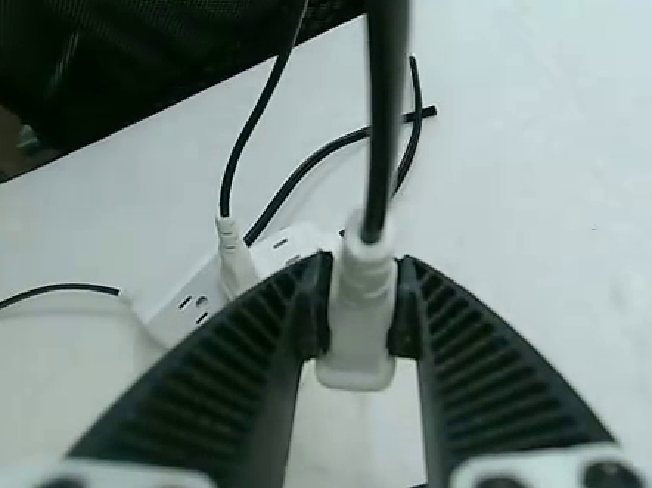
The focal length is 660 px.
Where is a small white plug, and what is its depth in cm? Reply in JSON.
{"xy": [356, 363], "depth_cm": 13.0}
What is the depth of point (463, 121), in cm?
33.5
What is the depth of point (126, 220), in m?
0.39
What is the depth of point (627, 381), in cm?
22.2
